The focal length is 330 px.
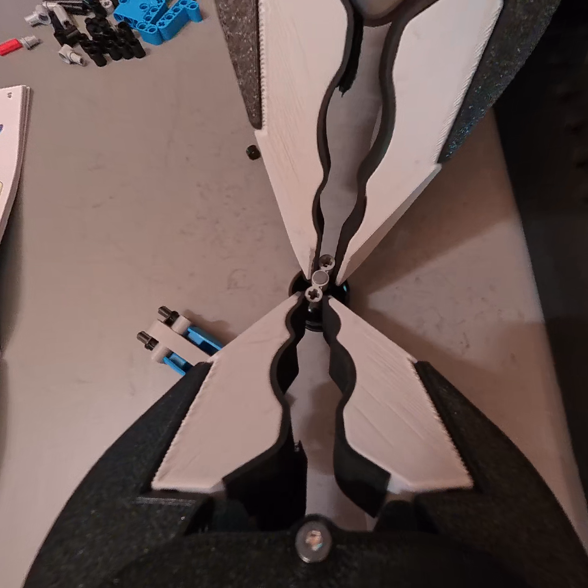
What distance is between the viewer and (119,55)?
0.251 metres

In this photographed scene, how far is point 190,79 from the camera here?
243mm

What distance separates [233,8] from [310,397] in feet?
0.483

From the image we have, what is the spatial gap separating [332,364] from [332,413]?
0.197ft

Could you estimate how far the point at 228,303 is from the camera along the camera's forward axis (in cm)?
18.6

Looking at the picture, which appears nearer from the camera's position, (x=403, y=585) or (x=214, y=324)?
(x=403, y=585)

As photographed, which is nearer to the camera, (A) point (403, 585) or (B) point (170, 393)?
(A) point (403, 585)

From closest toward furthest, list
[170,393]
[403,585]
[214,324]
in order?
1. [403,585]
2. [170,393]
3. [214,324]

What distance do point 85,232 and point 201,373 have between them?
6.44 inches

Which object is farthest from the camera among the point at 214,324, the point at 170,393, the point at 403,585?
the point at 214,324

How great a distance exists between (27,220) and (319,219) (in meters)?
0.188

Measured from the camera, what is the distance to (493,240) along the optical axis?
184 millimetres

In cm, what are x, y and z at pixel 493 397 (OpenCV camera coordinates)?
(10.2, 5.3, 15.5)

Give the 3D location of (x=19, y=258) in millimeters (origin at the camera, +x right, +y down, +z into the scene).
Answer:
(-159, -19, 207)

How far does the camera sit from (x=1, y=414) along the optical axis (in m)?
0.175

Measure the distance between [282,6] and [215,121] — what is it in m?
0.144

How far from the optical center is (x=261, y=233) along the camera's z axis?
0.199 metres

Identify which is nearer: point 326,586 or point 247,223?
point 326,586

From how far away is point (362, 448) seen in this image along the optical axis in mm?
66

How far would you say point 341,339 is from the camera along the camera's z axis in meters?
0.102

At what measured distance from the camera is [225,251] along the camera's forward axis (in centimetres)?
19.7

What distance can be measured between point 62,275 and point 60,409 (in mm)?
76

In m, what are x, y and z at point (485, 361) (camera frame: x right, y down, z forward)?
(0.100, 0.036, 0.161)
